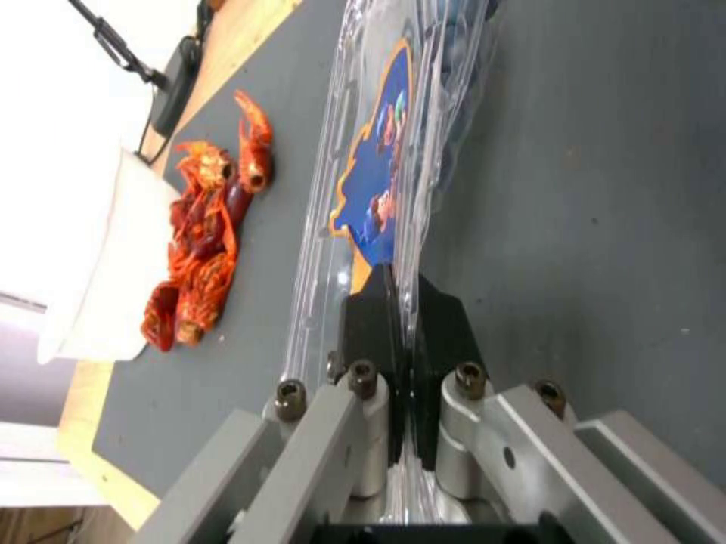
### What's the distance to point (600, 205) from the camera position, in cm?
It's about 14.6 cm away.

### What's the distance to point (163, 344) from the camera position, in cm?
It's about 38.1 cm away.

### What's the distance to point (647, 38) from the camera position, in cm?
It's about 14.9 cm away.

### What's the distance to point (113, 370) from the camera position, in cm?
It's about 55.4 cm away.

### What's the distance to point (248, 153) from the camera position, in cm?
It's about 33.6 cm away.

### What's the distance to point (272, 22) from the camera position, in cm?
It's about 46.4 cm away.

